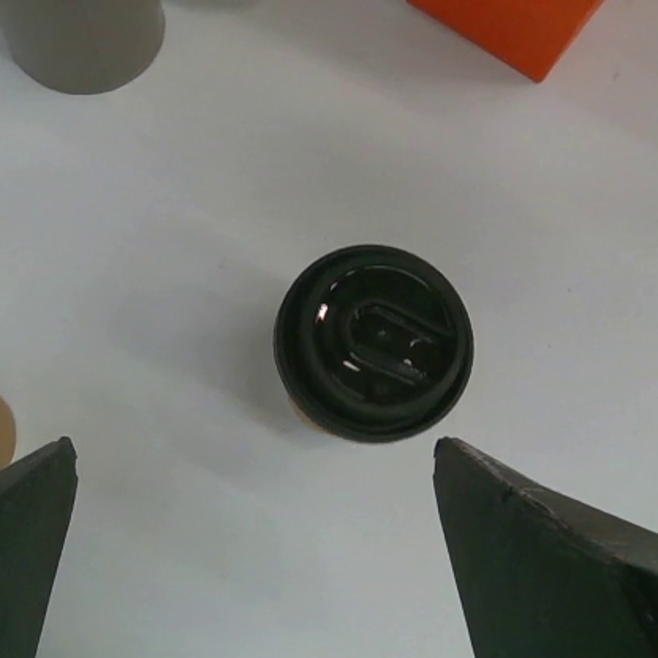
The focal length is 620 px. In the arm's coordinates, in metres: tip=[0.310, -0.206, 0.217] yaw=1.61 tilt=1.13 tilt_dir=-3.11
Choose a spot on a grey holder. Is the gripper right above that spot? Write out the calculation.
Grey holder: at (76, 46)
Where the gripper would land: (252, 506)
Offset right in the picture ~ -0.102 m
Offset up in the picture ~ 0.263 m
Picture right, in the arm's axes = (cos(yaw), sin(yaw)) = (cos(1.61), sin(1.61)) = (-0.039, 0.999)
Picture up, in the arm's axes = (-sin(yaw), cos(yaw)) = (-0.999, -0.039)
Move = offset right * picture right + offset up * picture up = -0.102 * (-0.039, 0.999) + 0.263 * (-0.999, -0.039) = (-0.259, -0.112) m
New position = tip + move = (0.310, -0.206) + (-0.259, -0.112) = (0.051, -0.318) m
Length of the move = sqrt((-0.259)**2 + (-0.112)**2) = 0.282 m
Lined up (within 0.02 m)? 0.282 >= 0.02, so no
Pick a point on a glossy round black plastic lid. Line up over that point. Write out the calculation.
Glossy round black plastic lid: at (372, 325)
Where the gripper would land: (252, 506)
Offset right in the picture ~ 0.051 m
Offset up in the picture ~ 0.068 m
Picture right, in the arm's axes = (cos(yaw), sin(yaw)) = (cos(1.61), sin(1.61)) = (-0.039, 0.999)
Picture up, in the arm's axes = (-sin(yaw), cos(yaw)) = (-0.999, -0.039)
Move = offset right * picture right + offset up * picture up = 0.051 * (-0.039, 0.999) + 0.068 * (-0.999, -0.039) = (-0.070, 0.048) m
New position = tip + move = (0.310, -0.206) + (-0.070, 0.048) = (0.240, -0.158) m
Length of the move = sqrt((-0.070)**2 + 0.048**2) = 0.085 m
Lined up to begin with (within 0.02 m)? 0.085 >= 0.02, so no
